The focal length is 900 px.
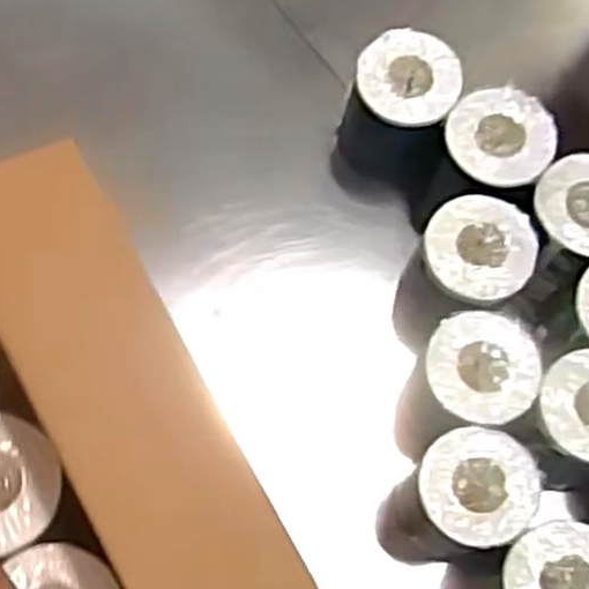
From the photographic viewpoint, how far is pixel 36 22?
110.6 cm

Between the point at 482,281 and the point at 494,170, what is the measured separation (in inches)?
4.25

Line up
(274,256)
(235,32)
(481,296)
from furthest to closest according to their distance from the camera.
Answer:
1. (235,32)
2. (274,256)
3. (481,296)

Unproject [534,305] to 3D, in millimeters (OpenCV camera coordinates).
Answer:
(222, 13, 874)

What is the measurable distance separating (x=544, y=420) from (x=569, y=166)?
0.227m

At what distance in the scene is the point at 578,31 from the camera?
3.397 ft

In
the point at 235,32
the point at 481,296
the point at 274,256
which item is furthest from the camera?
the point at 235,32

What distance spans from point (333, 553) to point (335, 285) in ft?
0.841

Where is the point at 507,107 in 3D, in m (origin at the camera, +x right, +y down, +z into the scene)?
(0.182, -0.158, 0.827)

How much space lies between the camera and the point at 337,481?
876 mm

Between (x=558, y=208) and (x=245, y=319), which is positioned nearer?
(x=558, y=208)

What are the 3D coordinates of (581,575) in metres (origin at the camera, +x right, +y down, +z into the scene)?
(0.215, 0.213, 0.682)

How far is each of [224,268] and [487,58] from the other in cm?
38.2

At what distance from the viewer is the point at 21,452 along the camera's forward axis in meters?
0.573

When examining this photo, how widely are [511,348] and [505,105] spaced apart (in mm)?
220

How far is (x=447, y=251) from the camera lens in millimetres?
773

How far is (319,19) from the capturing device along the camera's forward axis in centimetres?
102.4

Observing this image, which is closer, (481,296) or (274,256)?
(481,296)

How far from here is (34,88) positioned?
1078mm

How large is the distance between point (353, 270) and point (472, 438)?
0.738 feet

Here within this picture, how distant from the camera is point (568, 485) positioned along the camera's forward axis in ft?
2.679

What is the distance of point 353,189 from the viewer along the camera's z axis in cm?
90.6
